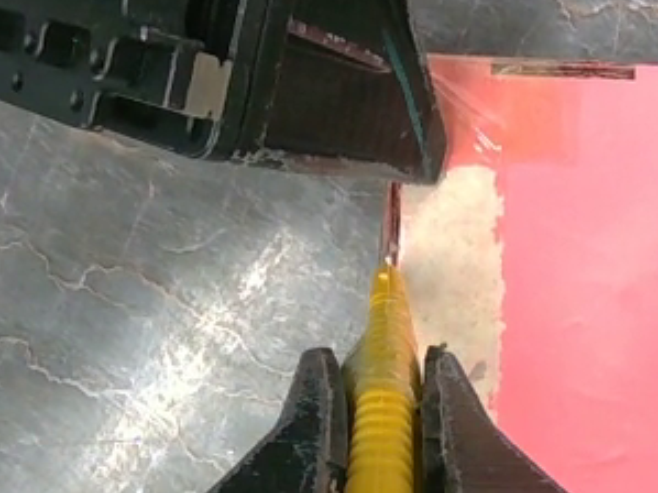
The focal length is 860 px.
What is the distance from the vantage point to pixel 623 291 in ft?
0.667

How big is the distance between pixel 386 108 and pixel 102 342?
114mm

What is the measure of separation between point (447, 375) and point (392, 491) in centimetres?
4.2

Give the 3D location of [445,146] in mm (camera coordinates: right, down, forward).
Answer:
(29, -24, 208)

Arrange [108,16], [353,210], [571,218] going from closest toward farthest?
[108,16] < [571,218] < [353,210]

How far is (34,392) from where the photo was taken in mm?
250

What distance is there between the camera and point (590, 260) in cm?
20.5

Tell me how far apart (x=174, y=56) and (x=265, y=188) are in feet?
0.395

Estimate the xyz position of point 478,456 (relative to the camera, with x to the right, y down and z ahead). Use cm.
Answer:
(1.8, 2.5, 10.0)

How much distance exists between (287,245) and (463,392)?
12.2 cm

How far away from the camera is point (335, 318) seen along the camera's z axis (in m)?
0.238

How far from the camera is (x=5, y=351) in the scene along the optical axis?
25.3cm

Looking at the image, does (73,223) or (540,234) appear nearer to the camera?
(540,234)

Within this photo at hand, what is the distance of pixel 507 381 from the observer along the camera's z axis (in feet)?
0.675

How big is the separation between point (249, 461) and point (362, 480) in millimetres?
14

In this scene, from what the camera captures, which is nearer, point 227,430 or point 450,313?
point 450,313

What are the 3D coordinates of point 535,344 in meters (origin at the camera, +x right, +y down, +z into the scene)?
(0.050, 0.024, 0.205)

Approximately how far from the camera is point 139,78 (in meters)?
0.129

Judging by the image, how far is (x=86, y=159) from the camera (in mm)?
253

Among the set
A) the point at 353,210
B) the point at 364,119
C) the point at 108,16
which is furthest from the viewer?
the point at 353,210

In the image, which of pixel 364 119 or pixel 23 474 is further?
pixel 23 474

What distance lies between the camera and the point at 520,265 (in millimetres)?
207
